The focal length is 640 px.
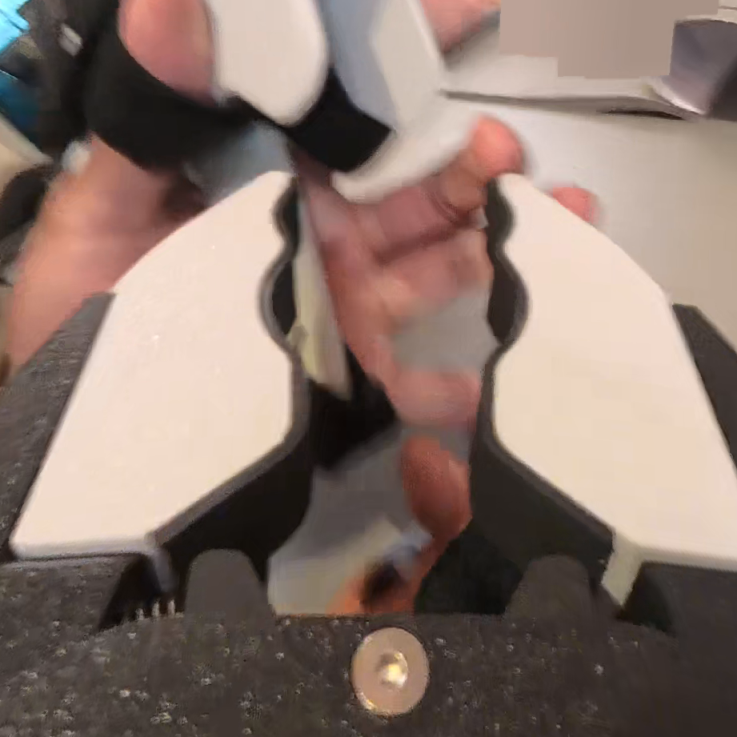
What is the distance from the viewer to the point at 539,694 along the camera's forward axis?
5.5cm

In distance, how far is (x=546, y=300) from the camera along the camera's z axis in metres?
0.093

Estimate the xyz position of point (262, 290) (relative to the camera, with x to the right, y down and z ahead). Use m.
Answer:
(-0.015, -0.012, 0.095)

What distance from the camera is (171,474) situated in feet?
0.241

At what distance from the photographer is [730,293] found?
193mm

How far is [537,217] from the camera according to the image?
0.108 metres

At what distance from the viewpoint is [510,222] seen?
0.109 m

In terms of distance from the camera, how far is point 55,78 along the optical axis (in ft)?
0.487

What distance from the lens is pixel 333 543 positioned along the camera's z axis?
0.793 ft

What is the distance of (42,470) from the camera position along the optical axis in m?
0.074

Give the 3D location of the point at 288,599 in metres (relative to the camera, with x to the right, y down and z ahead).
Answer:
(-0.026, 0.073, 0.242)

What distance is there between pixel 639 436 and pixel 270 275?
55 mm

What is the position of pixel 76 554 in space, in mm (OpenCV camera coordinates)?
(-28, 16, 68)
